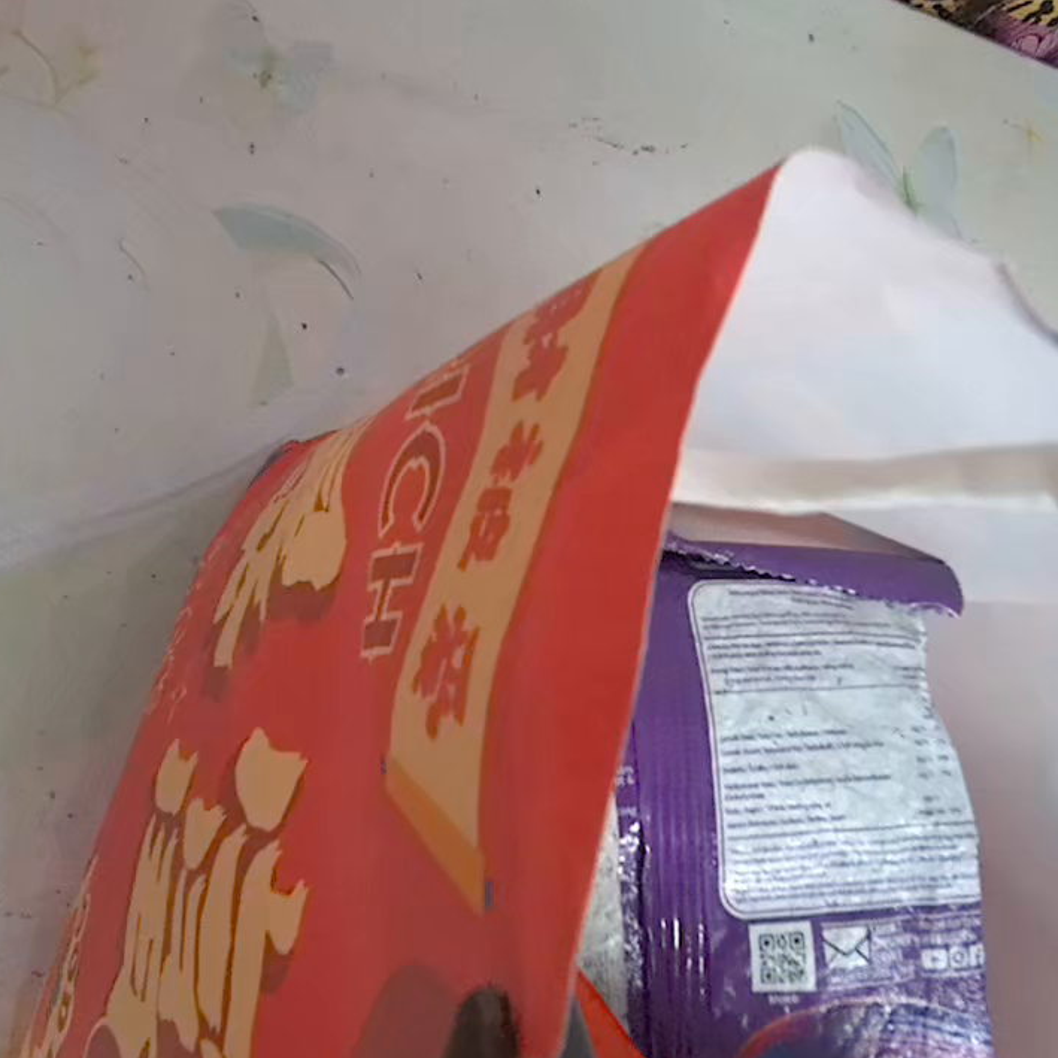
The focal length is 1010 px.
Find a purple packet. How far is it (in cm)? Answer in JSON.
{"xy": [800, 894], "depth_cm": 18.9}
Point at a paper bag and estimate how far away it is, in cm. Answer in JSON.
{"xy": [352, 831], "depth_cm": 12.0}
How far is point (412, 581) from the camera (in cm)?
12.6
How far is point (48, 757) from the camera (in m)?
0.298
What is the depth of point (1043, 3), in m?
0.642
